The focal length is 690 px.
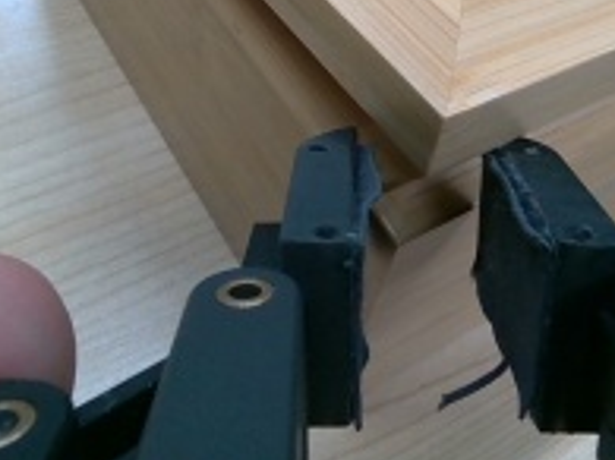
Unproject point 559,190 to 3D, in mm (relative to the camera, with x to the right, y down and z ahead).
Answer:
(31, -5, 81)

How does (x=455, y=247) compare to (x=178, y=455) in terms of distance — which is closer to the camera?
(x=178, y=455)

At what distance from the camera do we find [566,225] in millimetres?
74

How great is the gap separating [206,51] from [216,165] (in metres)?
0.036

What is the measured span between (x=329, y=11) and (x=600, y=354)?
0.054 m

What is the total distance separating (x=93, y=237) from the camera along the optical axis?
0.184 meters

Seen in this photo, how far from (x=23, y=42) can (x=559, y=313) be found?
19.9 centimetres

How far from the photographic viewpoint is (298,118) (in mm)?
105

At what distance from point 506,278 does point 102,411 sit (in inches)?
1.93

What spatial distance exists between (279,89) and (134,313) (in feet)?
0.285

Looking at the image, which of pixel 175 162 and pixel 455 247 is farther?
pixel 175 162

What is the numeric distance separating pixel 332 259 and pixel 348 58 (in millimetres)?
31

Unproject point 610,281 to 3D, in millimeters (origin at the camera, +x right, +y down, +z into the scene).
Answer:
(33, 6, 72)

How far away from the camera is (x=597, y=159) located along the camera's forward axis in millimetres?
133

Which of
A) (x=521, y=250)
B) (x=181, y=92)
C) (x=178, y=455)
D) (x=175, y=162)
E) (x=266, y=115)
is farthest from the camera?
(x=175, y=162)

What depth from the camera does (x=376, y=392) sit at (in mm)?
169

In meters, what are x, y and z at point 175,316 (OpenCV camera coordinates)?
(-0.032, 0.021, 0.174)

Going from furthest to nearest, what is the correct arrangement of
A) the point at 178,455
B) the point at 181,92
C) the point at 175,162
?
the point at 175,162 → the point at 181,92 → the point at 178,455

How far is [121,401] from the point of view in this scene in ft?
0.227

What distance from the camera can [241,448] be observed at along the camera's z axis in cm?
5.4

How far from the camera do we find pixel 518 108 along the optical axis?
0.283ft

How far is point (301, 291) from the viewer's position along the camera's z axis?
0.074 m
